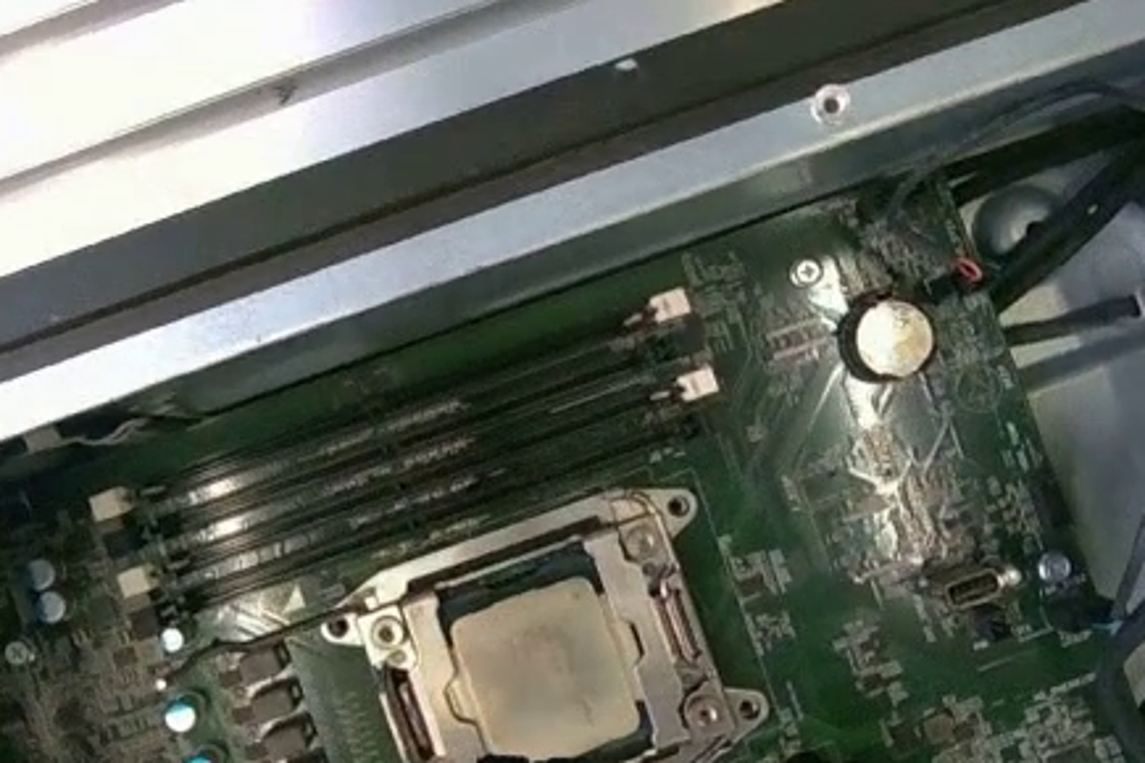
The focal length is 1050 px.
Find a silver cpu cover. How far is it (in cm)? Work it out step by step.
Location: (538, 640)
Opposite edges: (391, 721), (697, 615)
Size in pixels = sqrt((697 - 391)^2 + (721 - 615)^2) = 324 px
True size: about 8.3 cm
Depth = focal length * true size / size in pixels = 1050 * 8.3 / 324 = 26.9 cm
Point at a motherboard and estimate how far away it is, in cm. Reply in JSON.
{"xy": [709, 524], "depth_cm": 27.1}
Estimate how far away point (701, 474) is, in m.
0.271
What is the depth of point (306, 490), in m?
0.271
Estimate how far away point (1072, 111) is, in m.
0.274
